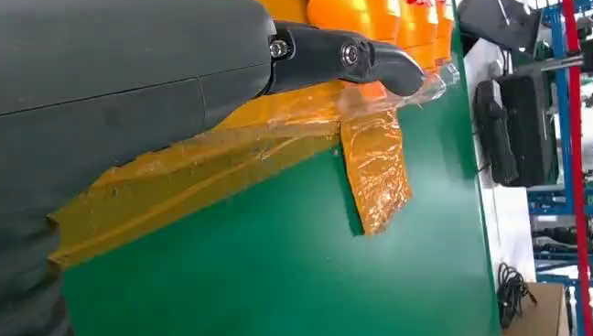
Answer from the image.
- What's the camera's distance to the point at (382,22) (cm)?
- about 33.4 centimeters
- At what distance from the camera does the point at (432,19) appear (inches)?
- about 15.6 inches
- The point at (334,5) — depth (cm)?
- about 32.5 centimeters
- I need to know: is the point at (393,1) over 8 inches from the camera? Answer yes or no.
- yes
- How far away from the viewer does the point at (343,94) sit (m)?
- about 0.367 meters
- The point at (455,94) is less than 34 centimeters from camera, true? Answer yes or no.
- no
